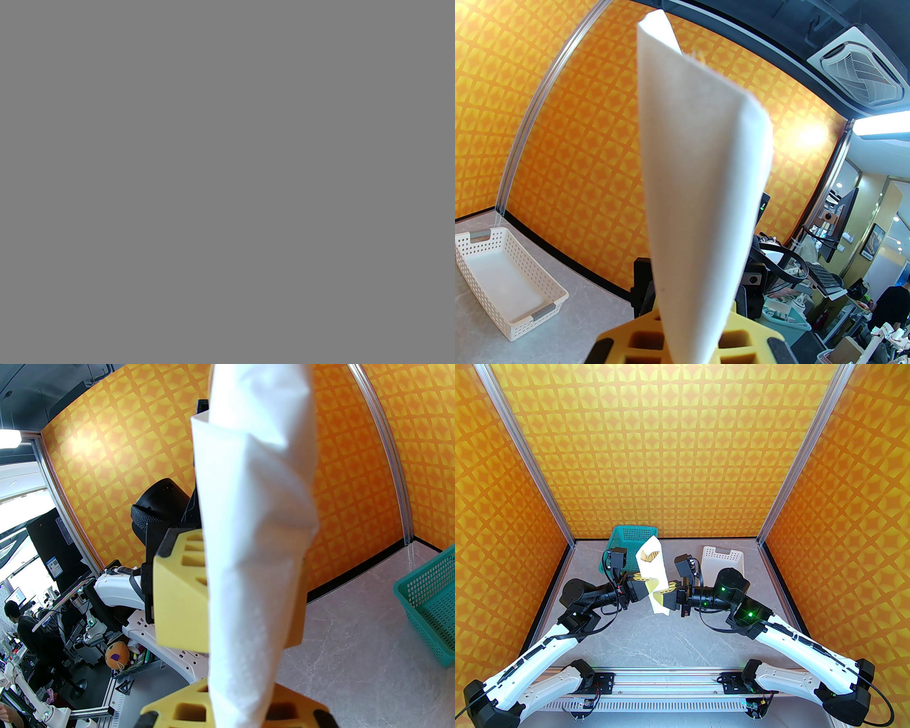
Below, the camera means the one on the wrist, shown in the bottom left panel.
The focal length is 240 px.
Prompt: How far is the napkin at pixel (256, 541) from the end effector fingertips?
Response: 67mm from the fingertips.

